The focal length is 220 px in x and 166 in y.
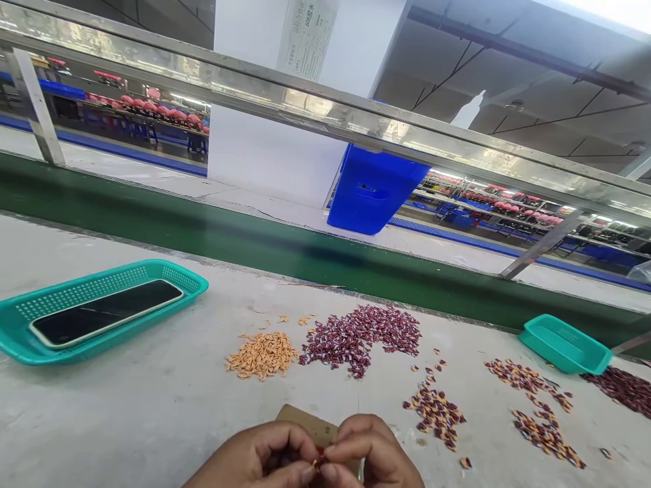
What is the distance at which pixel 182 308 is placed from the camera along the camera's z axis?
40.3 centimetres

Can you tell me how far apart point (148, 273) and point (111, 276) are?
0.052 m

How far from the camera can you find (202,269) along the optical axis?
50.8cm

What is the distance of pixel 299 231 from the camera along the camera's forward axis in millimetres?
871

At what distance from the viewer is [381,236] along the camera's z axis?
1071mm

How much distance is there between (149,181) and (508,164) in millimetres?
1230

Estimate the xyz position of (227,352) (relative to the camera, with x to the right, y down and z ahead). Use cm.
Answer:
(-15.3, 22.5, 34.5)

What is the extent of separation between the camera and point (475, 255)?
1.210 meters

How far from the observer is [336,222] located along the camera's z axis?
101.6 cm

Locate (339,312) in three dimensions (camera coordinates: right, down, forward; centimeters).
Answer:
(3.3, 20.4, 48.8)

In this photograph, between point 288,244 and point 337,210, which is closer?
point 288,244

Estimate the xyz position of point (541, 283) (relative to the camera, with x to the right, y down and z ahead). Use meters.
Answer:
(1.162, 0.278, 1.108)

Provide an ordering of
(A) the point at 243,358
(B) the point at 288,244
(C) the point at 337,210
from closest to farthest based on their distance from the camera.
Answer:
(A) the point at 243,358, (B) the point at 288,244, (C) the point at 337,210

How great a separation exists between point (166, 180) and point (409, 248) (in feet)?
3.947

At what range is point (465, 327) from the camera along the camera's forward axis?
0.556 metres

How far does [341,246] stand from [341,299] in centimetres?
36.2

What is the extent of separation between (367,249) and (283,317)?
54.1 centimetres

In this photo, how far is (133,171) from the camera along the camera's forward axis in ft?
3.392

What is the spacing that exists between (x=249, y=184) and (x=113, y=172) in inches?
22.15

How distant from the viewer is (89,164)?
965 millimetres

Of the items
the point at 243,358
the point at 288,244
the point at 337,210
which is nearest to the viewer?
the point at 243,358

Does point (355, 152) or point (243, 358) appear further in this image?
point (355, 152)

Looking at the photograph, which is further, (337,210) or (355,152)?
(337,210)
